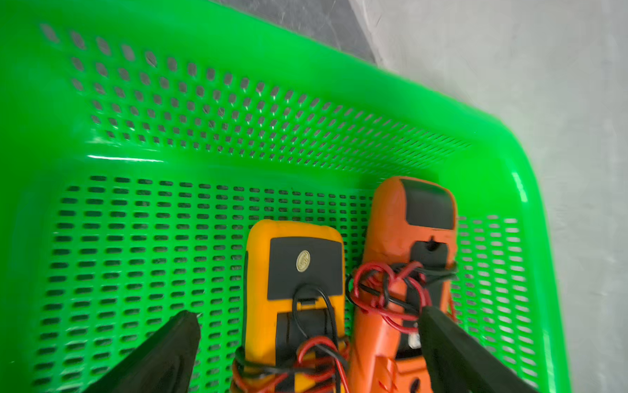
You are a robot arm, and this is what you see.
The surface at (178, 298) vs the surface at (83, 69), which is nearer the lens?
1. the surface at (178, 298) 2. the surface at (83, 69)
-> 2
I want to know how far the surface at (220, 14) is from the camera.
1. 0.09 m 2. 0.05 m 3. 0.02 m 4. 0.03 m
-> 1
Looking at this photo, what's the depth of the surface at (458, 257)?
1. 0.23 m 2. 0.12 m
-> 1
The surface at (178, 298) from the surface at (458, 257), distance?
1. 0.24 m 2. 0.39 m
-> 1
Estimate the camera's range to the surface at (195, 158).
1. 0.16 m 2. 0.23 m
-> 1
